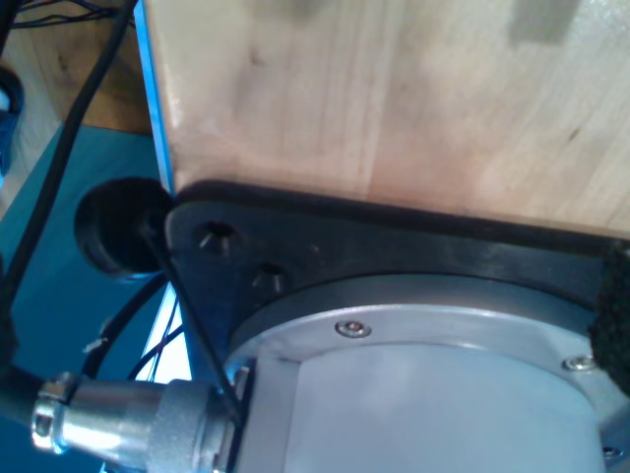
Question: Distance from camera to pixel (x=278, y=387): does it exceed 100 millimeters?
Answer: Yes

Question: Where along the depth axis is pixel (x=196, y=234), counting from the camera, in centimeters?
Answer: 13.2

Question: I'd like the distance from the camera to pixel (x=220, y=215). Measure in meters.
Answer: 0.126

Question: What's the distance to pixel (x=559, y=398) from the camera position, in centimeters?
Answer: 13.9

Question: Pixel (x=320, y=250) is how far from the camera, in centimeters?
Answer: 13.2

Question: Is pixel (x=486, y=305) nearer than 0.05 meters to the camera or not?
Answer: No

